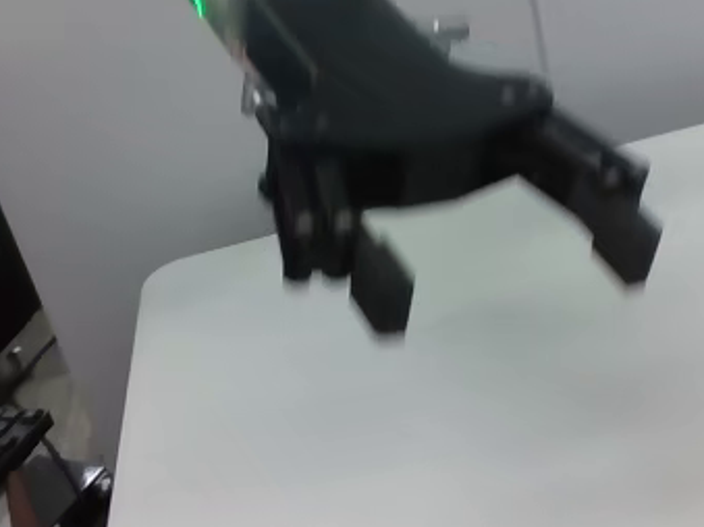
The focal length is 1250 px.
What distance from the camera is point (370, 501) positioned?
1.976 ft

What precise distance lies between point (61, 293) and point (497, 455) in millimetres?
468

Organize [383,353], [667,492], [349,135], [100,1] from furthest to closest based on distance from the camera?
[100,1]
[383,353]
[667,492]
[349,135]

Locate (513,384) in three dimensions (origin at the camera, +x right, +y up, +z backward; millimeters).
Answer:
(83, -62, -649)

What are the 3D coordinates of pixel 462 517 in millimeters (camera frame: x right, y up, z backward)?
(50, -115, -575)

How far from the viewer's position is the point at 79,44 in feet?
2.84

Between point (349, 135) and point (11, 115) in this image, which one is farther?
point (11, 115)

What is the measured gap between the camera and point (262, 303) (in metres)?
0.79

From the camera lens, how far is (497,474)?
0.59 meters

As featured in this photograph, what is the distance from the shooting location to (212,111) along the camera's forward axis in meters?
0.89

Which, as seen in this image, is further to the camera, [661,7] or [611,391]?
[661,7]

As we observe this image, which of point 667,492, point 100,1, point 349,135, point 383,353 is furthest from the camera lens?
point 100,1

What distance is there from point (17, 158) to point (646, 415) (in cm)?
51.5

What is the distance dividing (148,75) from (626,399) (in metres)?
0.43

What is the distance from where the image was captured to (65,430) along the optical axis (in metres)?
2.06

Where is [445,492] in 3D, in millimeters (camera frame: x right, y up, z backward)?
(44, -107, -593)

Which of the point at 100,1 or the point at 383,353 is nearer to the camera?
the point at 383,353

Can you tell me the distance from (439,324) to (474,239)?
89mm

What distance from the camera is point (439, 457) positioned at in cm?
61.5

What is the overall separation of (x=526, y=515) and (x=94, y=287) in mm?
490

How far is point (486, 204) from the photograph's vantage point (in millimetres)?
819

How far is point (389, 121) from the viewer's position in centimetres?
39.3

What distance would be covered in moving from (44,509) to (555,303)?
1.13 metres
